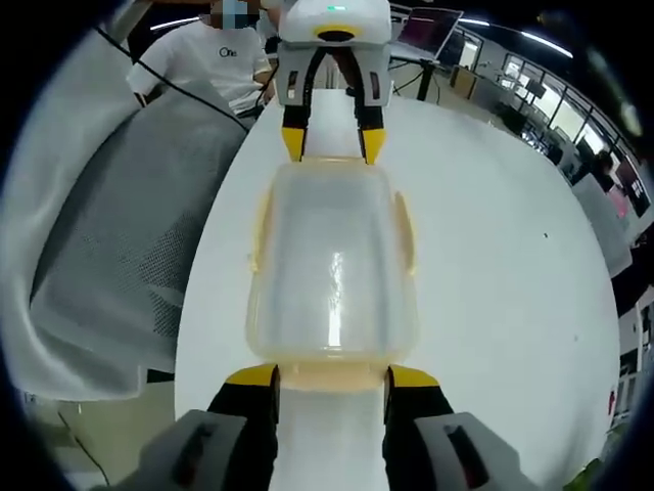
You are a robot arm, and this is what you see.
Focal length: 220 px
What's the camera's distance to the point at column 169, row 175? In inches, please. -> 8.7 inches
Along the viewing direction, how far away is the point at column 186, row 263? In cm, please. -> 24.2 centimetres
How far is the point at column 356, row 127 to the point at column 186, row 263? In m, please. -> 0.375 metres
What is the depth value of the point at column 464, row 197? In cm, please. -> 28.0 centimetres
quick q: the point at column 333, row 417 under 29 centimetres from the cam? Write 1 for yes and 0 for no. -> 1
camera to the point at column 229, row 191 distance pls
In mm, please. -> 275 millimetres
